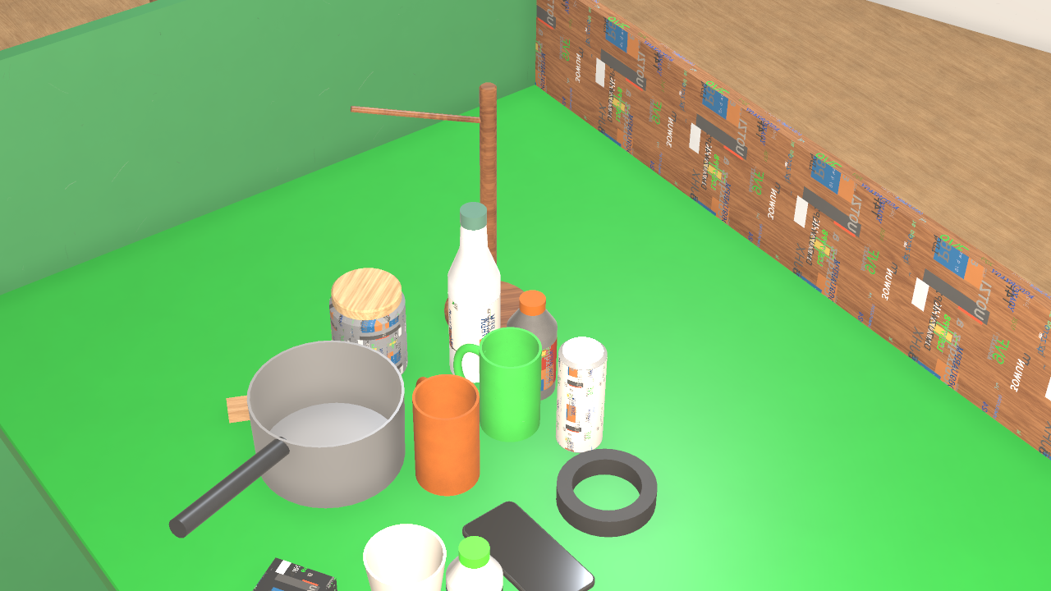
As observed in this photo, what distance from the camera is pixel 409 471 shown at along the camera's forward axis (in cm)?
182.8

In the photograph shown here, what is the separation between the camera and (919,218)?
1.891 m

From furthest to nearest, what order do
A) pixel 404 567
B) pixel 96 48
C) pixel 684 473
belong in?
pixel 96 48 → pixel 684 473 → pixel 404 567

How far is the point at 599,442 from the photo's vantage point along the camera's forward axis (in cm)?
185.6

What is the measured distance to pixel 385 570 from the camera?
65.13 inches

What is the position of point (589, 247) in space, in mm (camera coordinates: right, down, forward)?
(83, -62, 2143)

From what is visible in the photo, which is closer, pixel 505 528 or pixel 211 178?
pixel 505 528

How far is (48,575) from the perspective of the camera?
236.5cm

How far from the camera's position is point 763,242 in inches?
84.08

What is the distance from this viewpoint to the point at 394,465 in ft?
5.923

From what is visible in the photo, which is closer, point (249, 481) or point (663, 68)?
point (249, 481)

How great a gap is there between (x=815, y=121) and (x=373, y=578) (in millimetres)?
2411

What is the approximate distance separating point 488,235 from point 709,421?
33.8 centimetres

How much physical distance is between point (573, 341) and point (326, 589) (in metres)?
0.378

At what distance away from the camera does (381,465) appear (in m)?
1.779

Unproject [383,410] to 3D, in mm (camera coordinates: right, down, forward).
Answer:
(-162, 132, 1883)

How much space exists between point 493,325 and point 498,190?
382 millimetres

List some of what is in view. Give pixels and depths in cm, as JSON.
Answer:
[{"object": "phone", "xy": [528, 552], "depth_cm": 172.9}]
